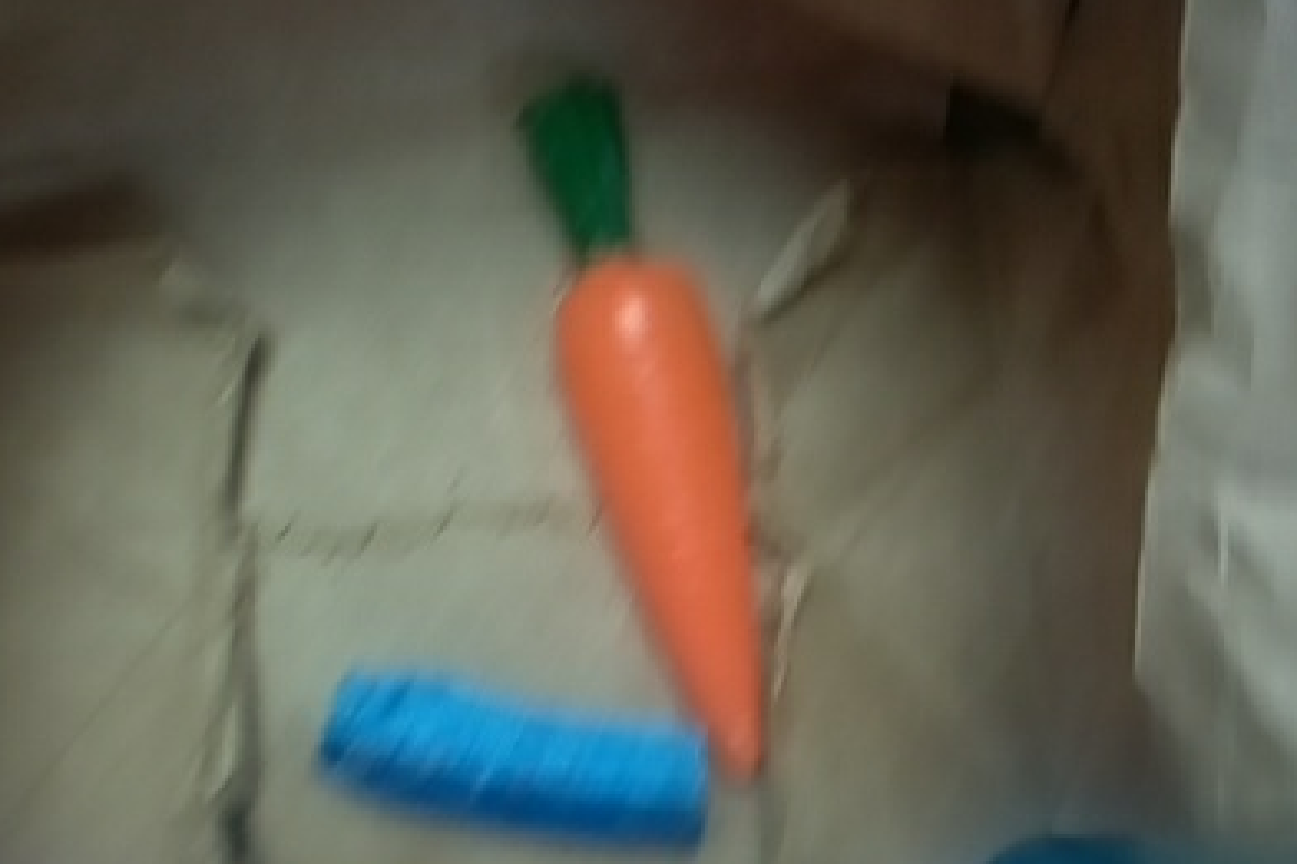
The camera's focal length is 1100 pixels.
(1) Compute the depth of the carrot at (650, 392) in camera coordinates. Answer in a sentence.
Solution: I'd estimate 19.2 centimetres.
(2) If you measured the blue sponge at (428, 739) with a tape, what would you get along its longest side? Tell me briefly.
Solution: About 6.6 centimetres, I think.
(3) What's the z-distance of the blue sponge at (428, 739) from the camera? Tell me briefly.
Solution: Close to 18.8 centimetres.
